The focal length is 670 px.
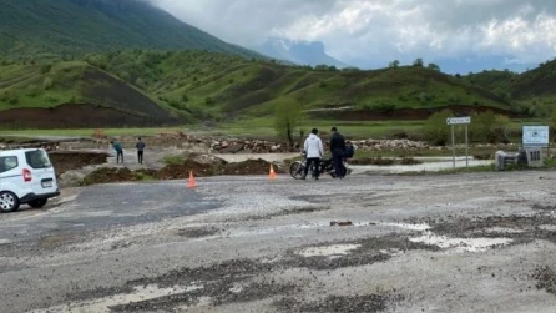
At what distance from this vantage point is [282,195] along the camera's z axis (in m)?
18.5

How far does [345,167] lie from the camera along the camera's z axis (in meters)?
25.5

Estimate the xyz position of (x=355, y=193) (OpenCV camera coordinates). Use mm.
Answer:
(2124, 1019, 18075)

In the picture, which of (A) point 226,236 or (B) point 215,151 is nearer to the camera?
(A) point 226,236

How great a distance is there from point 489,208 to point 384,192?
4.70 m

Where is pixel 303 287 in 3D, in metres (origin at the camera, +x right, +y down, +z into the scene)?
(0.29, 1.46, 7.41)

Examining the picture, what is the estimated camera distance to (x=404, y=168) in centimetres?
3161

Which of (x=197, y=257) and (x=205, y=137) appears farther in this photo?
(x=205, y=137)

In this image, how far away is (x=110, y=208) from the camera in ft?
55.8

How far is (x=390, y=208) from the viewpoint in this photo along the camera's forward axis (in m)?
14.1

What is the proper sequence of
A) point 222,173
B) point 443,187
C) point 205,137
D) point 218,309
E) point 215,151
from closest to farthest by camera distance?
point 218,309
point 443,187
point 222,173
point 215,151
point 205,137

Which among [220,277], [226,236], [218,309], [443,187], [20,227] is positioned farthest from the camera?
[443,187]

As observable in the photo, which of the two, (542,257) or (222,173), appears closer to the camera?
(542,257)

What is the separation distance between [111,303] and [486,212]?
8.29 metres

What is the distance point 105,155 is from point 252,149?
48.3 feet

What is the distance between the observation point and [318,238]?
1057cm

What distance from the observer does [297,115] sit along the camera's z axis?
240ft

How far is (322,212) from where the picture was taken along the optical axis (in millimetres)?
13994

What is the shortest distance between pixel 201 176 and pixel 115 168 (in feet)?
15.8

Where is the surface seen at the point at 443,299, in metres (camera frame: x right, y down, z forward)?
(1.69, 1.47, 6.75)

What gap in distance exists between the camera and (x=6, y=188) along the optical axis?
729 inches

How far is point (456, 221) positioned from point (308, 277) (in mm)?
4908

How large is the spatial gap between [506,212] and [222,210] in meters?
6.27
